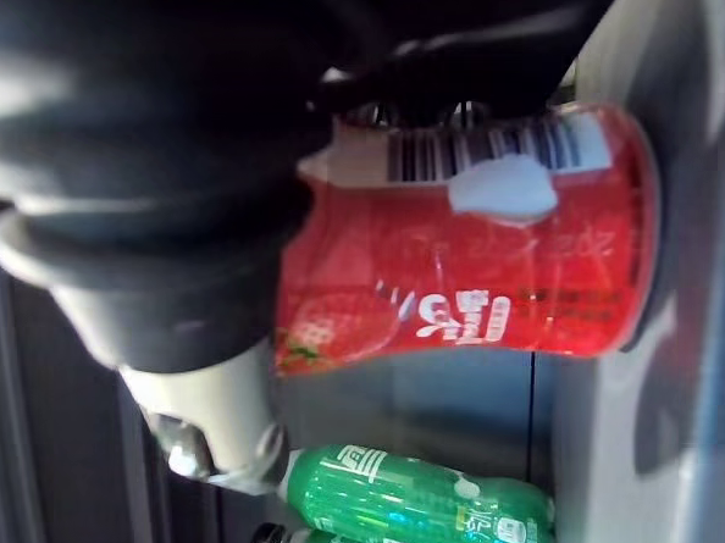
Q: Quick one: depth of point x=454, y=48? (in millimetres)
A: Depth: 77 millimetres.
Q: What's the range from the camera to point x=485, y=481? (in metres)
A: Maybe 0.235 metres.
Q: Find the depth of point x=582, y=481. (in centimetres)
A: 14.1 centimetres, roughly.
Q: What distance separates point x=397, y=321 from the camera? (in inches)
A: Around 3.5 inches.
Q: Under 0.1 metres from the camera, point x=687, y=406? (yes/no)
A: yes
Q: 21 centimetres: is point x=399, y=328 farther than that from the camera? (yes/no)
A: no
